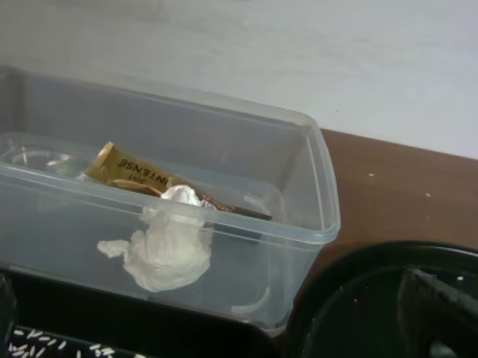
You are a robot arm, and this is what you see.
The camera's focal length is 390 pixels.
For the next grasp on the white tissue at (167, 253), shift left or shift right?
left
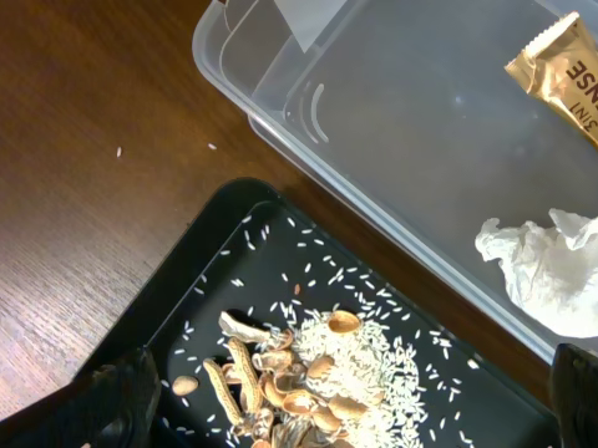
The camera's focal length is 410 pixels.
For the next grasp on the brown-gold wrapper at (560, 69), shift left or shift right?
right
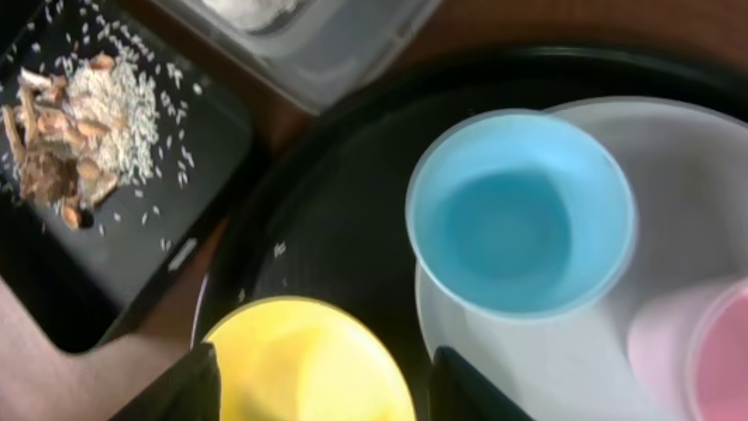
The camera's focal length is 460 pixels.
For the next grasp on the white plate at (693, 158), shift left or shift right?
right
